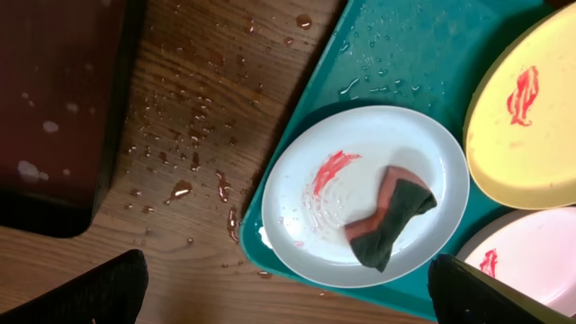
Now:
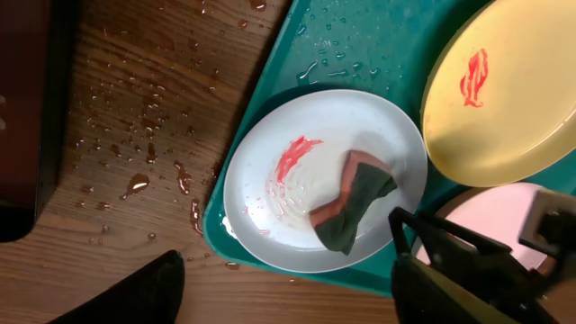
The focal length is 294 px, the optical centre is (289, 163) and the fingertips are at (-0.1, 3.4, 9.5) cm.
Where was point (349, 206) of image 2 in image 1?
[386, 222]
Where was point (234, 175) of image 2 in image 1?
[272, 186]
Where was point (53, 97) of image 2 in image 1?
[114, 108]
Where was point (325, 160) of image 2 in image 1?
[362, 175]
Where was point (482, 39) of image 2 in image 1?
[533, 56]
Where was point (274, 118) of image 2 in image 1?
[315, 132]
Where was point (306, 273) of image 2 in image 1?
[337, 287]
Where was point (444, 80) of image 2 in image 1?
[490, 97]
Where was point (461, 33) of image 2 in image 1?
[511, 50]
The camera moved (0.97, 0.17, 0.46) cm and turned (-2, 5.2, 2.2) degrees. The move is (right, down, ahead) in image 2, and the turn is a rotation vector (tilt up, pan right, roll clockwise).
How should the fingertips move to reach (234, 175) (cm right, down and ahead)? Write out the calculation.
Same point in image 1: (272, 186)
Lens distortion: small
Without the rotation = (272, 186) rotated by (2, -5.2, -2.2) degrees = (246, 177)
Parallax in x = 246 - 234 = 12 px
Pixels from centre = 246 - 289 = -43 px
Depth = (focal length * move right - pixels from centre * move ahead) / parallax = (294 * 0.97 - (-43) * 0.46) / 12 = (285.18 - (-19.78)) / 12 = 304.96 / 12 = 25.4 cm
Right of the camera = (x - centre x) * depth / focal length = (234 - 289) * 25.4 / 294 = -4.8 cm
Down from the camera = (y - centre y) * depth / focal length = (175 - 163) * 25.4 / 294 = 1.0 cm
Offset = (right, down, depth) - fingertips = (-4.8, 1.0, 25.4) - (-0.1, 3.4, 9.5) = (-4.7, -2.4, 15.9) cm
Would the fingertips close on that exact spot? no
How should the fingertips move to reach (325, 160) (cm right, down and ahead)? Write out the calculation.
Same point in image 1: (362, 175)
Lens distortion: small
Without the rotation = (362, 175) rotated by (2, -5.2, -2.2) degrees = (334, 162)
Parallax in x = 334 - 325 = 9 px, too small to triangulate
Depth: about 26.6 cm
Right of the camera = (x - centre x) * depth / focal length = (325 - 289) * 26.6 / 294 = 3.3 cm
Down from the camera = (y - centre y) * depth / focal length = (160 - 163) * 26.6 / 294 = -0.3 cm
Offset = (right, down, depth) - fingertips = (3.3, -0.3, 26.6) - (-0.1, 3.4, 9.5) = (3.4, -3.7, 17.1) cm
Would the fingertips close on that exact spot? no
